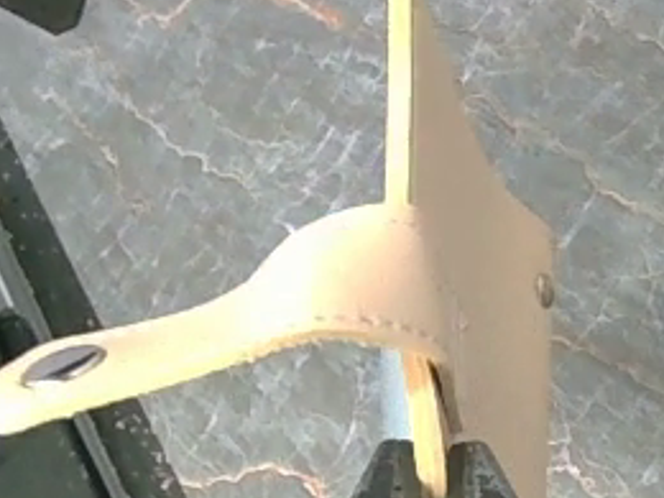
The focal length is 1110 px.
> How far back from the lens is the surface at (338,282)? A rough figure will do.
Roughly 13 cm.
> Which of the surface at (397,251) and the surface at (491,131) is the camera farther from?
That's the surface at (491,131).
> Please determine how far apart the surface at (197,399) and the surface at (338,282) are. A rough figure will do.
Roughly 34 cm.
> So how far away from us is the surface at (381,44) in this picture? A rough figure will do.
The depth is 48 cm.
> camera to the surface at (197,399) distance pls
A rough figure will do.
46 cm, roughly.
